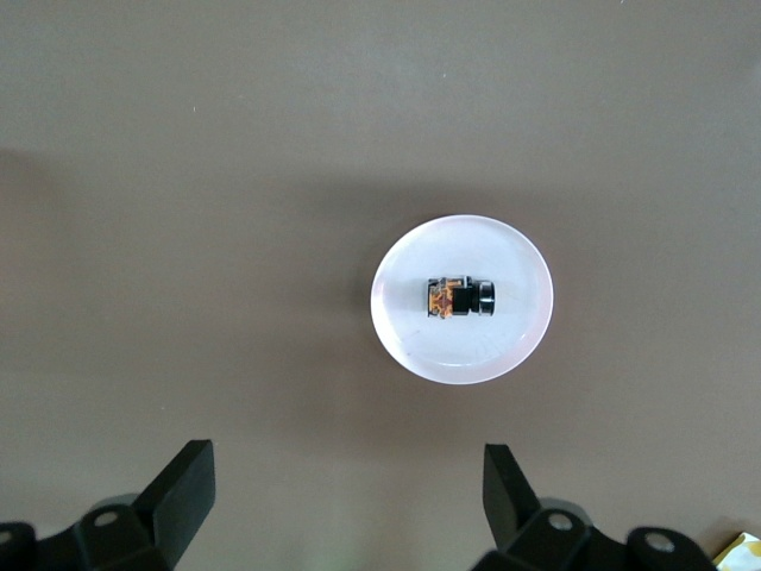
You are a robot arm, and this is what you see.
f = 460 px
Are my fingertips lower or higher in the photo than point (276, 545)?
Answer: Higher
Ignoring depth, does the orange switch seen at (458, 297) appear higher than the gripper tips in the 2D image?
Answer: Yes
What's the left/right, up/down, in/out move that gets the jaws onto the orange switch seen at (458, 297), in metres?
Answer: Right 0.088m, up 0.015m, forward 0.297m
